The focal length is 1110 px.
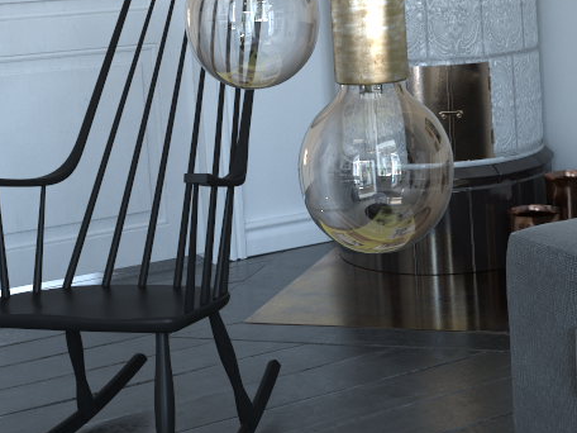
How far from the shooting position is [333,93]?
4054mm

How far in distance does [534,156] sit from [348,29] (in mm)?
3243

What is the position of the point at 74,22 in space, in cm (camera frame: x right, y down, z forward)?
(-71, -64, 369)

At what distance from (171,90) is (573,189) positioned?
140 cm

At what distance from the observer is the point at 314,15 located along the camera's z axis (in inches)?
23.4

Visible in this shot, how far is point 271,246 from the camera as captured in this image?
13.2ft

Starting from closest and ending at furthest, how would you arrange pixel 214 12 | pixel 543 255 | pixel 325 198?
pixel 325 198 → pixel 214 12 → pixel 543 255

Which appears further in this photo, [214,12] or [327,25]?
[327,25]

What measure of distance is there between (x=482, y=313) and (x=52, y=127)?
153 cm

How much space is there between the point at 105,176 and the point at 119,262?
30 centimetres

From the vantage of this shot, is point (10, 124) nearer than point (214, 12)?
No

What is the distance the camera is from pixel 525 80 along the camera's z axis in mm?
3590

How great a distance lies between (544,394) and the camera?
207 centimetres

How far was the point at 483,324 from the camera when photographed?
309cm

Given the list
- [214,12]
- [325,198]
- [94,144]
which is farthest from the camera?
[94,144]

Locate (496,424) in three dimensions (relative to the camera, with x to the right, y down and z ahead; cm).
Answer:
(45, 44, 246)

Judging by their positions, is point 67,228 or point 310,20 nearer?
point 310,20

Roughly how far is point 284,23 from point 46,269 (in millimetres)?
3327

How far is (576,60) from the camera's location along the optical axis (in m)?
3.61

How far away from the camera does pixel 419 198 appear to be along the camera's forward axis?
0.51m

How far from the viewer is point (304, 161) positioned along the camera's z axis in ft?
1.71

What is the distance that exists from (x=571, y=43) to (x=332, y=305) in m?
1.18

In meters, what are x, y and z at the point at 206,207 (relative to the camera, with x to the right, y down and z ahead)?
(-0.28, -0.04, 3.94)
